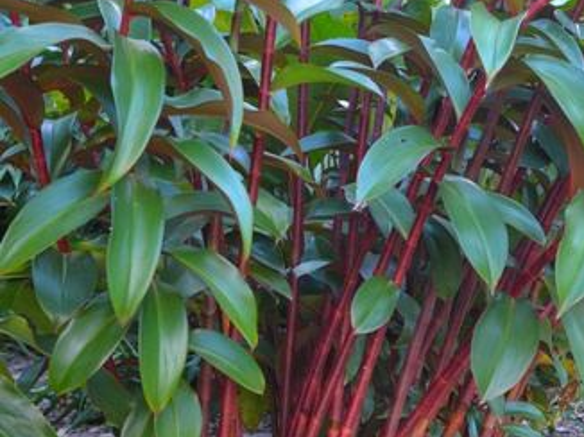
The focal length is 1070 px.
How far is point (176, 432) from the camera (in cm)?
147.8
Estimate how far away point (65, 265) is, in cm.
147.2
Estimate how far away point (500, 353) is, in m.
1.576
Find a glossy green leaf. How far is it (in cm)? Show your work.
Location: (133, 102)
Edges: (124, 176), (142, 40)
Apparent size = √((142 - 124)² + (176 - 40)²) = 137 px
True size ≈ 15.9 cm
Distance = focal length · true size / apparent size = 1070 · 15.9 / 137 = 124.2 cm
